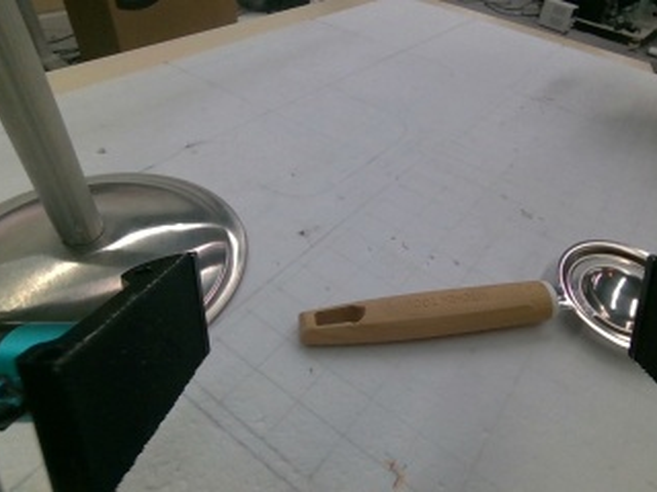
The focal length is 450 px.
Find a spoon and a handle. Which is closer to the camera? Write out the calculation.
Spoon: at (602, 265), depth ~ 24.9 cm
Handle: at (426, 314), depth ~ 20.5 cm
Depths: 20.5 < 24.9
Closer: handle
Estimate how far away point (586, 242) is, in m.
0.256
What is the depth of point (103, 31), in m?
1.358
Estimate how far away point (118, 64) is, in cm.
39.4
